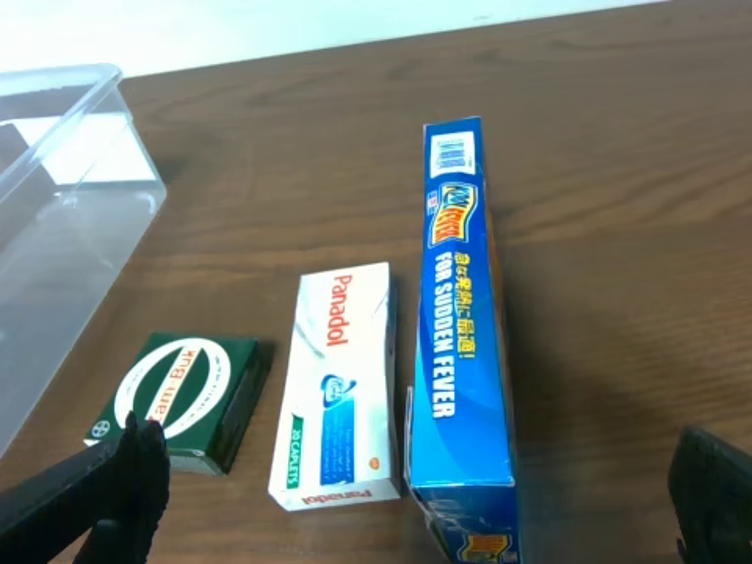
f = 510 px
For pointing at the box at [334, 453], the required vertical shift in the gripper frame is down.
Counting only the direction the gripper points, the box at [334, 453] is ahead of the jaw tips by 8.8 cm.
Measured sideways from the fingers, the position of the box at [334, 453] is 3.5 cm to the left.
